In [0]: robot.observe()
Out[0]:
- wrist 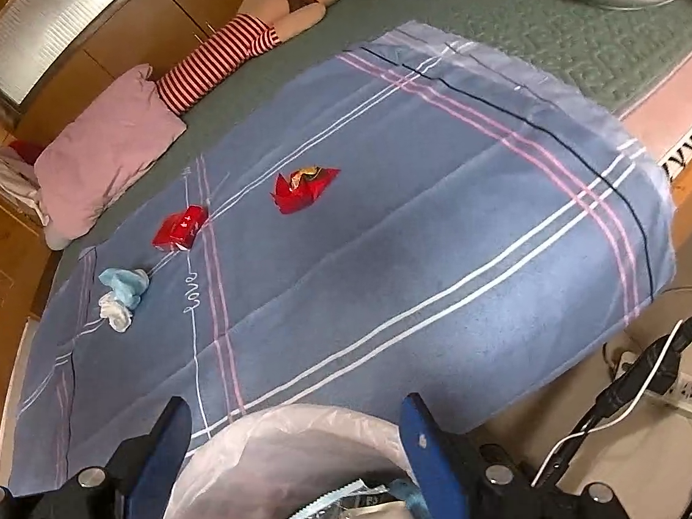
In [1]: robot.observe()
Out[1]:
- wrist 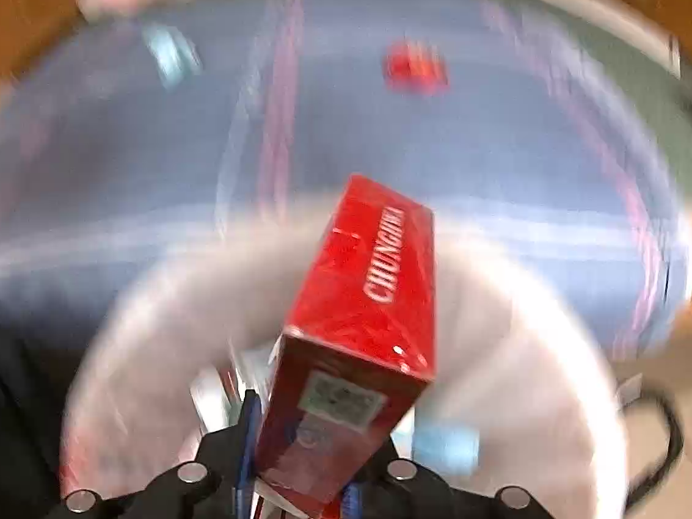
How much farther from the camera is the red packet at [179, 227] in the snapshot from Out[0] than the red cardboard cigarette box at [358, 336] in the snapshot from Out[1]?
43.5 centimeters
